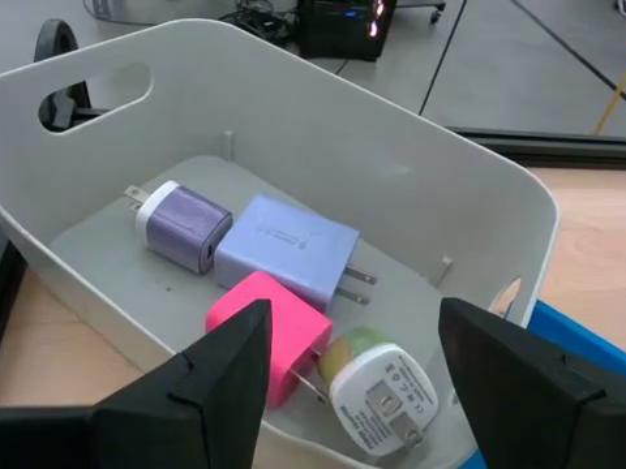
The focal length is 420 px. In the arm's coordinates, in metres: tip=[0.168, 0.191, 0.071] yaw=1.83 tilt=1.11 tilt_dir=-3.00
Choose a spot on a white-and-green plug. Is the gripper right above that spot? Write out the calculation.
White-and-green plug: at (377, 388)
Where the gripper would land: (295, 422)
Offset right in the picture ≈ 0.017 m
Offset up in the picture ≈ -0.006 m (measured parallel to the ground, though from here the point appears above the landing spot)
Picture right, in the arm's axes = (cos(yaw), sin(yaw)) = (cos(1.83), sin(1.83)) = (-0.256, 0.967)
Picture up, in the arm's axes = (-sin(yaw), cos(yaw)) = (-0.967, -0.256)
Move = offset right · picture right + offset up · picture up = 0.017 · (-0.256, 0.967) + (-0.006) · (-0.967, -0.256) = (0.001, 0.018) m
Goal = tip + move = (0.168, 0.191) + (0.001, 0.018) = (0.169, 0.209) m
Length of the move = √(0.001² + 0.018²) = 0.018 m
Lined up (within 0.02 m)? 0.018 < 0.02, so yes
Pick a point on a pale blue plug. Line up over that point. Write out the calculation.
Pale blue plug: at (287, 244)
Where the gripper would land: (295, 422)
Offset right in the picture ≈ -0.011 m
Offset up in the picture ≈ 0.067 m
Picture right, in the arm's axes = (cos(yaw), sin(yaw)) = (cos(1.83), sin(1.83)) = (-0.256, 0.967)
Picture up, in the arm's axes = (-sin(yaw), cos(yaw)) = (-0.967, -0.256)
Move = offset right · picture right + offset up · picture up = -0.011 · (-0.256, 0.967) + 0.067 · (-0.967, -0.256) = (-0.062, -0.028) m
Goal = tip + move = (0.168, 0.191) + (-0.062, -0.028) = (0.106, 0.163) m
Length of the move = √((-0.062)² + (-0.028)²) = 0.068 m
Lined up to begin with (within 0.02 m)? 0.068 ≥ 0.02, so no
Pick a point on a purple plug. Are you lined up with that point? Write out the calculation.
Purple plug: at (184, 223)
Where the gripper would land: (295, 422)
Offset right in the picture ≈ -0.059 m
Offset up in the picture ≈ 0.075 m
Picture right, in the arm's axes = (cos(yaw), sin(yaw)) = (cos(1.83), sin(1.83)) = (-0.256, 0.967)
Picture up, in the arm's axes = (-sin(yaw), cos(yaw)) = (-0.967, -0.256)
Move = offset right · picture right + offset up · picture up = -0.059 · (-0.256, 0.967) + 0.075 · (-0.967, -0.256) = (-0.057, -0.076) m
Goal = tip + move = (0.168, 0.191) + (-0.057, -0.076) = (0.111, 0.115) m
Length of the move = √((-0.057)² + (-0.076)²) = 0.095 m
Lined up (within 0.02 m)? 0.095 ≥ 0.02, so no
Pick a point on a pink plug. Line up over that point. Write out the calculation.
Pink plug: at (283, 340)
Where the gripper would land: (295, 422)
Offset right in the picture ≈ -0.011 m
Offset up in the picture ≈ 0.018 m
Picture right, in the arm's axes = (cos(yaw), sin(yaw)) = (cos(1.83), sin(1.83)) = (-0.256, 0.967)
Picture up, in the arm's axes = (-sin(yaw), cos(yaw)) = (-0.967, -0.256)
Move = offset right · picture right + offset up · picture up = -0.011 · (-0.256, 0.967) + 0.018 · (-0.967, -0.256) = (-0.015, -0.015) m
Goal = tip + move = (0.168, 0.191) + (-0.015, -0.015) = (0.153, 0.176) m
Length of the move = √((-0.015)² + (-0.015)²) = 0.021 m
Lined up to begin with (within 0.02 m)? 0.021 ≥ 0.02, so no
